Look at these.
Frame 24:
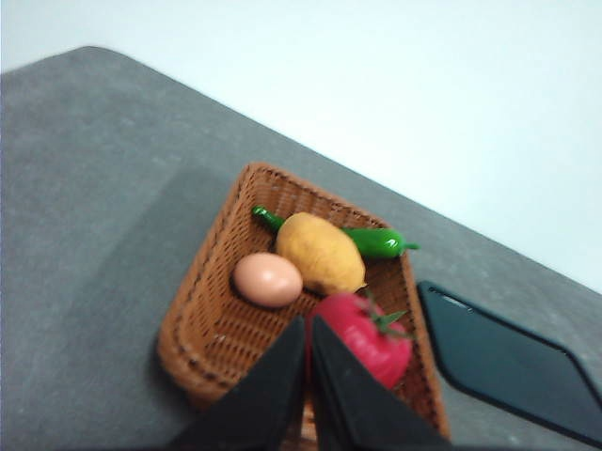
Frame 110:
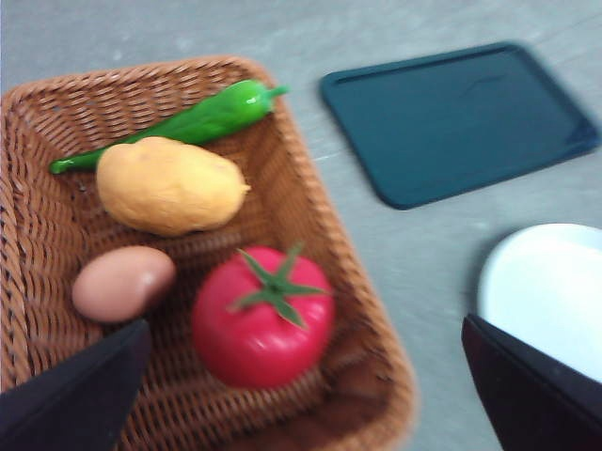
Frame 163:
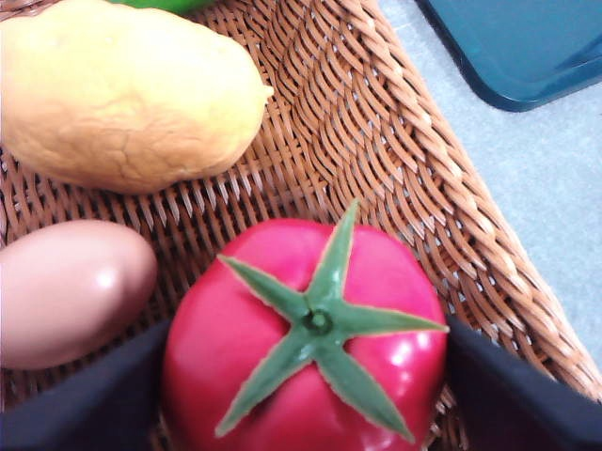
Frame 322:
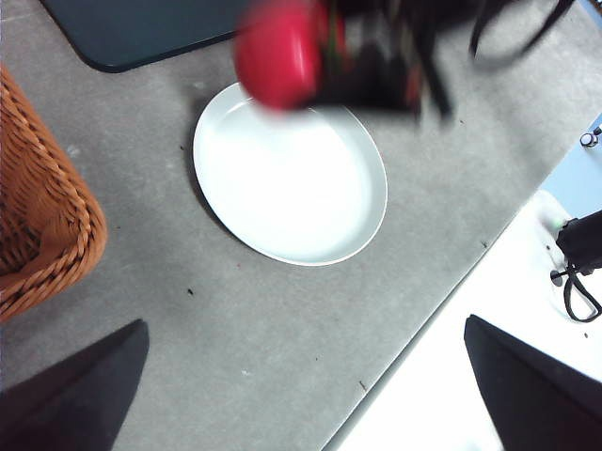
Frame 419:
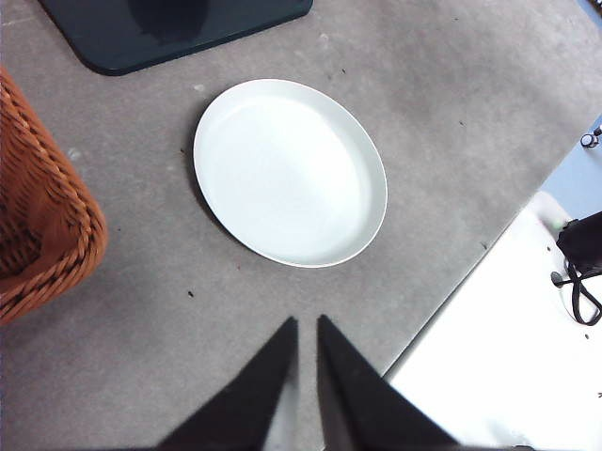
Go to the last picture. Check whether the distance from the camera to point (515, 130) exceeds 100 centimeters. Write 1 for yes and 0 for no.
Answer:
0
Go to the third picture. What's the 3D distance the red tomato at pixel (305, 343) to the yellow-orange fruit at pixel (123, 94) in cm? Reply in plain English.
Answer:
Straight line: 9.6 centimeters.
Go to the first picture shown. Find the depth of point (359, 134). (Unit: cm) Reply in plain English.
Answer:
Maybe 74.3 centimeters.
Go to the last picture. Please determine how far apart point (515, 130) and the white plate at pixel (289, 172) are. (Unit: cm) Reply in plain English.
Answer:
Somewhere around 35.9 centimeters.
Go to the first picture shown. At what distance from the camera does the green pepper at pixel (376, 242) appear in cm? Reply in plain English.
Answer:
43.9 centimeters, roughly.
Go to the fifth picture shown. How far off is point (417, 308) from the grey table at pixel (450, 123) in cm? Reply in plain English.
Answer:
About 24.8 centimeters.
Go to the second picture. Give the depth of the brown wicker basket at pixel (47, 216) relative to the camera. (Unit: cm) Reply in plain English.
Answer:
Close to 27.7 centimeters.
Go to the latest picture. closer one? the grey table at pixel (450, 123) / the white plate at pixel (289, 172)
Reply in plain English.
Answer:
The white plate sits closer.
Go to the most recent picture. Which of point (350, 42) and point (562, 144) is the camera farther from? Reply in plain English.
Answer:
Point (562, 144), I'd say.
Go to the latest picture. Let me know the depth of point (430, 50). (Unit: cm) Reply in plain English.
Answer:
Maybe 56.4 centimeters.
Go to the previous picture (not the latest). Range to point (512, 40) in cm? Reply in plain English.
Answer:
66.2 centimeters.
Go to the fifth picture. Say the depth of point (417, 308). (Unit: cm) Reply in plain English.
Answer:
40.8 centimeters, roughly.
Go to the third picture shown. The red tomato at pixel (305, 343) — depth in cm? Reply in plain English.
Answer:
It's about 9.2 centimeters away.
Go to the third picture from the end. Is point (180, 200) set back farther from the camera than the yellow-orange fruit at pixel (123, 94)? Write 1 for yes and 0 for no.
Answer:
1
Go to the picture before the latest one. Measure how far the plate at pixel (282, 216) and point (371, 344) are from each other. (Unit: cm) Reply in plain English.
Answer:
About 13.6 centimeters, straight-line.
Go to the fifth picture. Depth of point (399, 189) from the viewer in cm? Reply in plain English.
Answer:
45.2 centimeters from the camera.
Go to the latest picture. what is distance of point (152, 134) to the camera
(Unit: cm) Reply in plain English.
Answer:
Its depth is about 35.5 centimeters.
